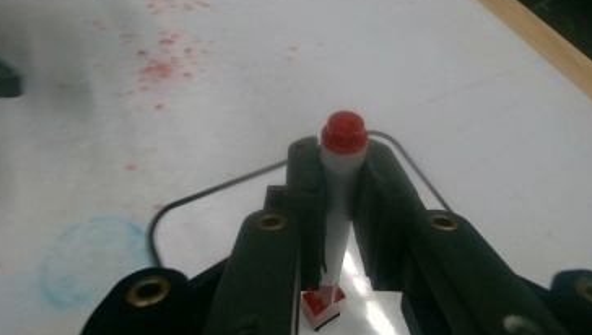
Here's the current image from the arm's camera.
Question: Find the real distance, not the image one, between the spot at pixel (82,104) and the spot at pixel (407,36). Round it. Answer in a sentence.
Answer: Between the spot at pixel (82,104) and the spot at pixel (407,36), the distance is 26 cm.

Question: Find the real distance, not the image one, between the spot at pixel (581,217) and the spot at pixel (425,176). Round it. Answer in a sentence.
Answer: Between the spot at pixel (581,217) and the spot at pixel (425,176), the distance is 11 cm.

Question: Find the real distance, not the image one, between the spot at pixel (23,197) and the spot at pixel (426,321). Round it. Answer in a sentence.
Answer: Between the spot at pixel (23,197) and the spot at pixel (426,321), the distance is 20 cm.

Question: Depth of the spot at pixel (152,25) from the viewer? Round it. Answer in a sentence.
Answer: The photo places the spot at pixel (152,25) at a depth of 26 cm.

